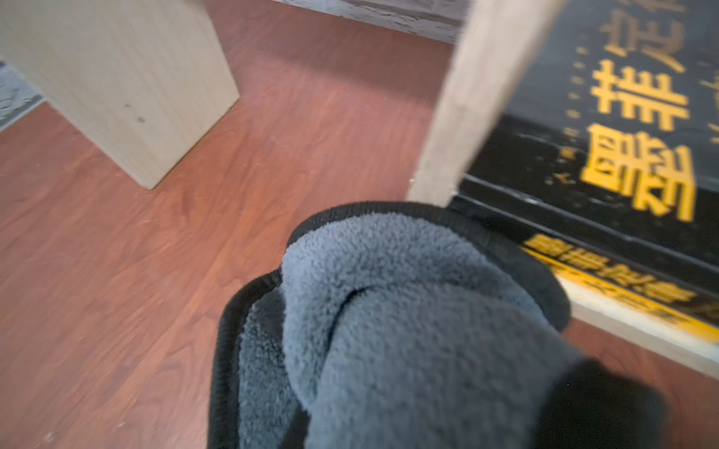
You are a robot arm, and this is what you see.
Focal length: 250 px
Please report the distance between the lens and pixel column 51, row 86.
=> roughly 0.170 meters
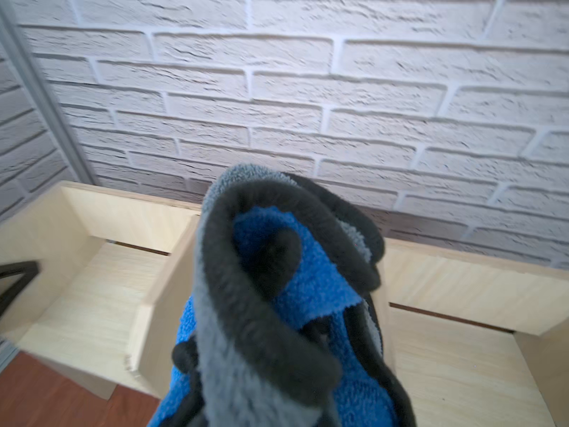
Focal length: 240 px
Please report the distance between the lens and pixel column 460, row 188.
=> roughly 0.462 meters
